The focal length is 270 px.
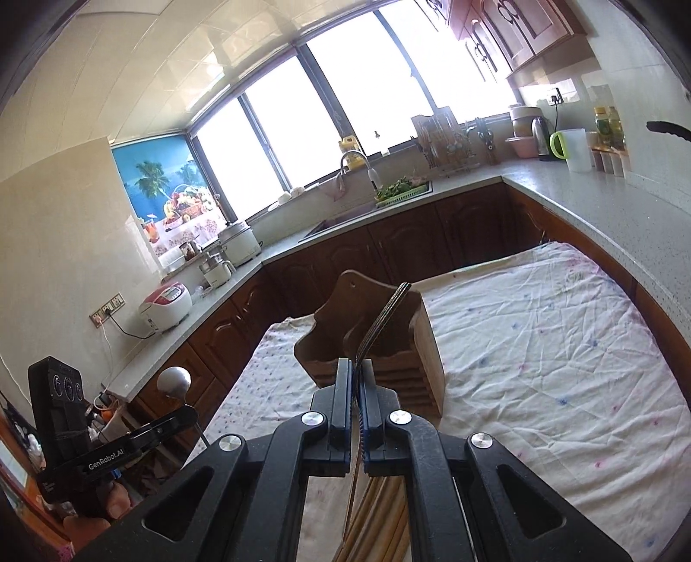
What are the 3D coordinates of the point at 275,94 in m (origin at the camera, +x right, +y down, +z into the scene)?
(-0.615, -1.641, 1.636)

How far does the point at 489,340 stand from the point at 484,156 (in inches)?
54.43

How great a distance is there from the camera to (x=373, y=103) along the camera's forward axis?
1534 mm

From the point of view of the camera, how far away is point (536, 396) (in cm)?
23.7

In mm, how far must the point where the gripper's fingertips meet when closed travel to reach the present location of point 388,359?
135

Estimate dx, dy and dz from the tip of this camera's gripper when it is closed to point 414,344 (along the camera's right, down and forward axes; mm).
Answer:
(56, 7, 106)

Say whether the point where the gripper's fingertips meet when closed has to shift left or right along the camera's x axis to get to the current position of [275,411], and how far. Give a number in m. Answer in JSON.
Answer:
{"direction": "left", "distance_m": 0.133}

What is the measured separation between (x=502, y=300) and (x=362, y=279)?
27.2 centimetres

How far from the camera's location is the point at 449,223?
116.4 cm

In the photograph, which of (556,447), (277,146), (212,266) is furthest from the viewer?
(277,146)

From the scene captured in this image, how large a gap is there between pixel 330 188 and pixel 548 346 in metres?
1.741

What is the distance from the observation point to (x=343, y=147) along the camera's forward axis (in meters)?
1.614

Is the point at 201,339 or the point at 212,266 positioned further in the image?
the point at 212,266

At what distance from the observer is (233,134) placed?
187.3 cm

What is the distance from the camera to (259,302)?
4.892 feet

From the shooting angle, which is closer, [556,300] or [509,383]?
[509,383]

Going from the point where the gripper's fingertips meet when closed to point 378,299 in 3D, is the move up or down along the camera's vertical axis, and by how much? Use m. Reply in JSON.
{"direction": "up", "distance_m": 0.033}

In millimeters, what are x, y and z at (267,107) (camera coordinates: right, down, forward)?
(-689, -1559, 1713)

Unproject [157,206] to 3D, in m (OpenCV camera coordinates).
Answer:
(-1.497, -0.695, 1.570)

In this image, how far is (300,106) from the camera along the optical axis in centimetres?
166.5

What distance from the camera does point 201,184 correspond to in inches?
79.22

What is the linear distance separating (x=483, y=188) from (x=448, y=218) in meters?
0.229

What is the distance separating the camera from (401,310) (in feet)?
0.950

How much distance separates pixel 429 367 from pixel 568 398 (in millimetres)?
177

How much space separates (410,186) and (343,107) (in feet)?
3.042

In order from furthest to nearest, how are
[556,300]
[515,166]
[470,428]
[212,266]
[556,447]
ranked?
[212,266]
[515,166]
[556,300]
[470,428]
[556,447]

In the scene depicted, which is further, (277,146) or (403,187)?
(277,146)
